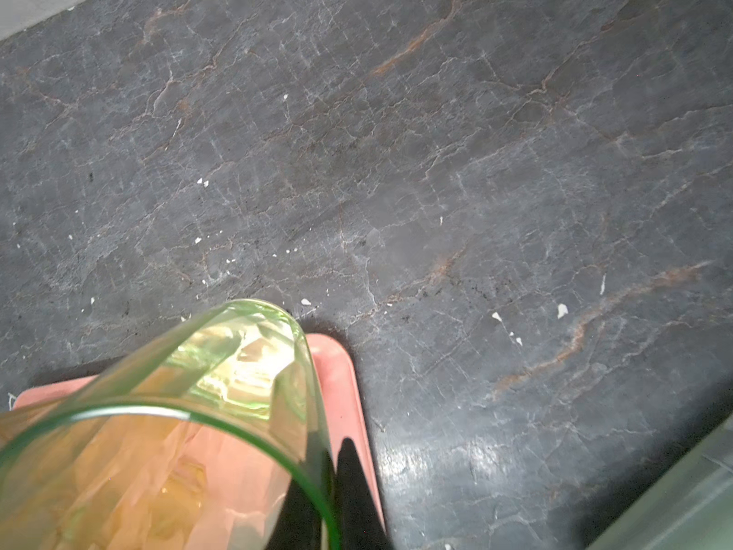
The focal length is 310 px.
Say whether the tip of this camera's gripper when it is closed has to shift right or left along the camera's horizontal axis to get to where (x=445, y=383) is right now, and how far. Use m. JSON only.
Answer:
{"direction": "right", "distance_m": 0.077}

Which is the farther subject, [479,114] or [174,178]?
[174,178]

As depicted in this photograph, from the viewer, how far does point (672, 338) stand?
25.7 centimetres

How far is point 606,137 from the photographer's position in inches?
10.21

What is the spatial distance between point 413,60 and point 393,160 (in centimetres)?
8.0

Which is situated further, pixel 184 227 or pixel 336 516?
pixel 184 227

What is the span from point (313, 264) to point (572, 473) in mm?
260

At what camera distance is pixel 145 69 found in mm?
288

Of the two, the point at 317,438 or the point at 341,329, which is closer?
the point at 317,438

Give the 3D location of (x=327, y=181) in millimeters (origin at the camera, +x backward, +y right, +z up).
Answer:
(-275, -37, 79)

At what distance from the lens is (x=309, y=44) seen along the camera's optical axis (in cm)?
27.5

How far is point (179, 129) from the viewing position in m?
0.285

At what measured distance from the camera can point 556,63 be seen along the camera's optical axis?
0.858ft

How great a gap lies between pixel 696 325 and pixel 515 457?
159 millimetres

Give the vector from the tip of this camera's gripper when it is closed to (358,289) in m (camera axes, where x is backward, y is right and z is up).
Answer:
(-0.180, 0.004, 0.039)

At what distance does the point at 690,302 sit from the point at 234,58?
41.8 cm

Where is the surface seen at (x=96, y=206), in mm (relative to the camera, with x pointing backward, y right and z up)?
(-293, -285, 68)

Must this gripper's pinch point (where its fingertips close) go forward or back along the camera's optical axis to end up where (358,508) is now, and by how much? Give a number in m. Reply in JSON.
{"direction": "back", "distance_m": 0.028}

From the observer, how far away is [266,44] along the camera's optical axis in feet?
0.913

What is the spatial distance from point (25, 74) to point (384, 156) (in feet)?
1.340

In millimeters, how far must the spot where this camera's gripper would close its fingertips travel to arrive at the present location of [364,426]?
182

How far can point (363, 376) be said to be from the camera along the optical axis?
0.274 m

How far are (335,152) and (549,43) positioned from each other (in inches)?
7.29

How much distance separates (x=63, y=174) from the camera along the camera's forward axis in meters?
0.296

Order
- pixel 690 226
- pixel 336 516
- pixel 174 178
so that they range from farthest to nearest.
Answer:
1. pixel 174 178
2. pixel 690 226
3. pixel 336 516

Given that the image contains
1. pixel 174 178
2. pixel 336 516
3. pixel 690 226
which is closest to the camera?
pixel 336 516

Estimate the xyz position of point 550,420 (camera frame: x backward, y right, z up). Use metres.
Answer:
(-0.263, 0.143, -0.108)
